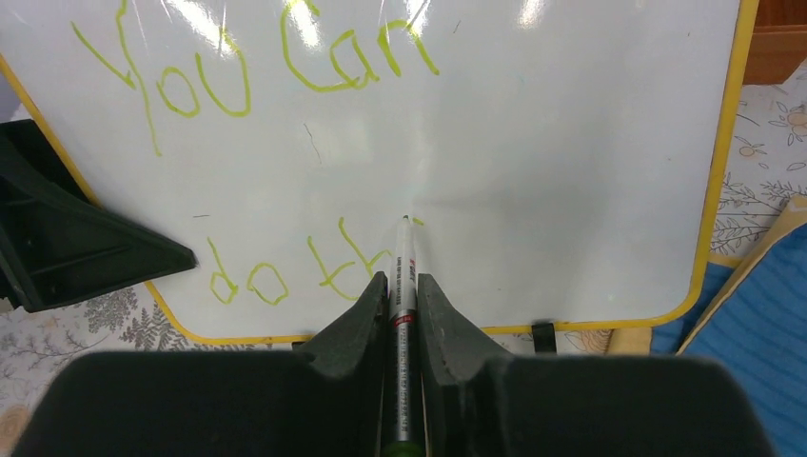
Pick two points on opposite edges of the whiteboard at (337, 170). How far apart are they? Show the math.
Physical size ≈ 34.3 cm
Endpoints: (77, 170), (709, 170)
Size in pixels = 709 - 77 = 632 px
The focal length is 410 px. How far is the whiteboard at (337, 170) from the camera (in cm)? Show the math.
Depth = focal length · physical size / size in pixels = 410 · 34.3 / 632 = 22.3 cm
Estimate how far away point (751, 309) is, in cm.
23.2
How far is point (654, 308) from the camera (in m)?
0.234
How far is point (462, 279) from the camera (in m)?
0.246
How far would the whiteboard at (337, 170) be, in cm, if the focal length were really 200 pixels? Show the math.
Depth = focal length · physical size / size in pixels = 200 · 34.3 / 632 = 10.9 cm
